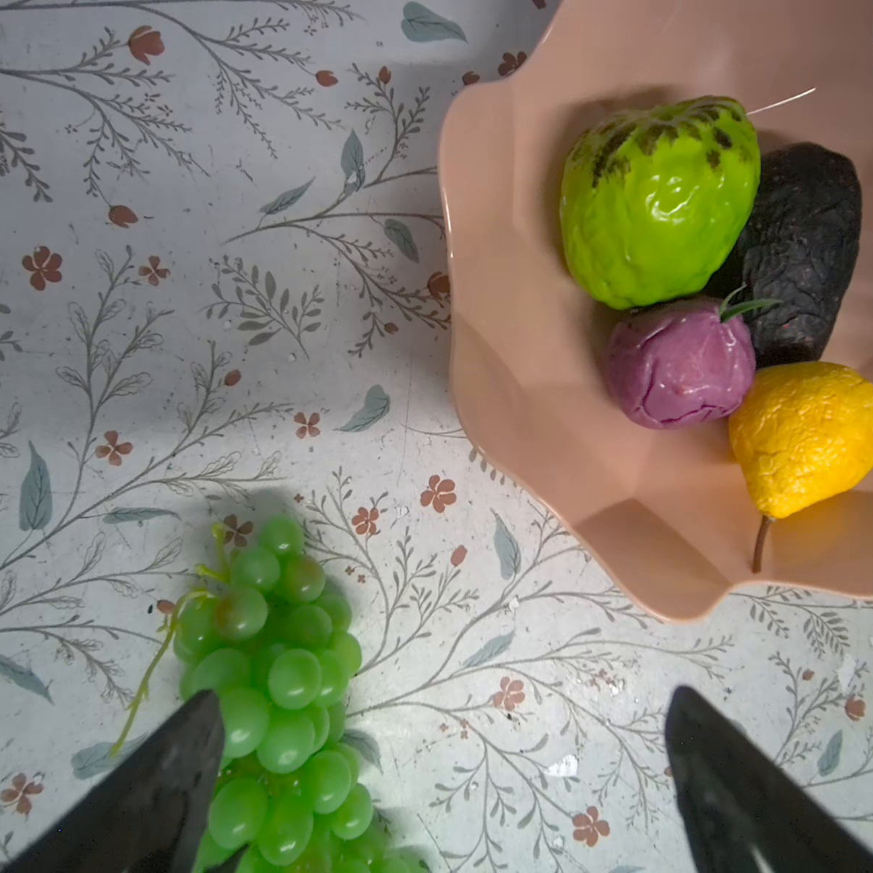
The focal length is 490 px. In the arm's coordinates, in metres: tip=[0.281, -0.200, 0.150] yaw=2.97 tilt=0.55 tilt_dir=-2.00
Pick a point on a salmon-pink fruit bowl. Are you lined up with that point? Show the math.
Salmon-pink fruit bowl: pixel (647, 492)
Spot straight below the gripper: (396, 568)
Gap right in the image ~ 0.111 m
Gap up in the image ~ 0.033 m
Image right, in the arm's axes = (cos(yaw), sin(yaw)) = (cos(2.97), sin(2.97)) = (-0.985, 0.171)
Image up, in the arm's axes = (-sin(yaw), cos(yaw)) = (-0.171, -0.985)
Move = gap right * image right + gap up * image up = 0.111 * (-0.985, 0.171) + 0.033 * (-0.171, -0.985) = (-0.115, -0.014) m
Target = tip + move = (0.281, -0.200) + (-0.115, -0.014) = (0.166, -0.214) m
Length of the move = sqrt((-0.115)**2 + (-0.014)**2) = 0.116 m
Lined up (within 0.02 m)? 0.116 >= 0.02, so no
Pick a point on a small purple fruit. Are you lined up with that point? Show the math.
Small purple fruit: pixel (681, 359)
Spot straight below the gripper: (396, 568)
Gap right in the image ~ 0.107 m
Gap up in the image ~ 0.084 m
Image right, in the arm's axes = (cos(yaw), sin(yaw)) = (cos(2.97), sin(2.97)) = (-0.985, 0.171)
Image up, in the arm's axes = (-sin(yaw), cos(yaw)) = (-0.171, -0.985)
Move = gap right * image right + gap up * image up = 0.107 * (-0.985, 0.171) + 0.084 * (-0.171, -0.985) = (-0.120, -0.064) m
Target = tip + move = (0.281, -0.200) + (-0.120, -0.064) = (0.161, -0.264) m
Length of the move = sqrt((-0.120)**2 + (-0.064)**2) = 0.136 m
Lined up (within 0.02 m)? 0.136 >= 0.02, so no
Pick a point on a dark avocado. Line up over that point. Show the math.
Dark avocado: pixel (792, 259)
Spot straight below the gripper: (396, 568)
Gap right in the image ~ 0.156 m
Gap up in the image ~ 0.123 m
Image right, in the arm's axes = (cos(yaw), sin(yaw)) = (cos(2.97), sin(2.97)) = (-0.985, 0.171)
Image up, in the arm's axes = (-sin(yaw), cos(yaw)) = (-0.171, -0.985)
Move = gap right * image right + gap up * image up = 0.156 * (-0.985, 0.171) + 0.123 * (-0.171, -0.985) = (-0.175, -0.094) m
Target = tip + move = (0.281, -0.200) + (-0.175, -0.094) = (0.106, -0.294) m
Length of the move = sqrt((-0.175)**2 + (-0.094)**2) = 0.199 m
Lined up before the move (within 0.02 m)? 0.199 >= 0.02, so no
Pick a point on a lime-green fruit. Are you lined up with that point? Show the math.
Lime-green fruit: pixel (661, 174)
Spot straight below the gripper: (396, 568)
Gap right in the image ~ 0.087 m
Gap up in the image ~ 0.139 m
Image right, in the arm's axes = (cos(yaw), sin(yaw)) = (cos(2.97), sin(2.97)) = (-0.985, 0.171)
Image up, in the arm's axes = (-sin(yaw), cos(yaw)) = (-0.171, -0.985)
Move = gap right * image right + gap up * image up = 0.087 * (-0.985, 0.171) + 0.139 * (-0.171, -0.985) = (-0.109, -0.122) m
Target = tip + move = (0.281, -0.200) + (-0.109, -0.122) = (0.172, -0.322) m
Length of the move = sqrt((-0.109)**2 + (-0.122)**2) = 0.164 m
Lined up (within 0.02 m)? 0.164 >= 0.02, so no
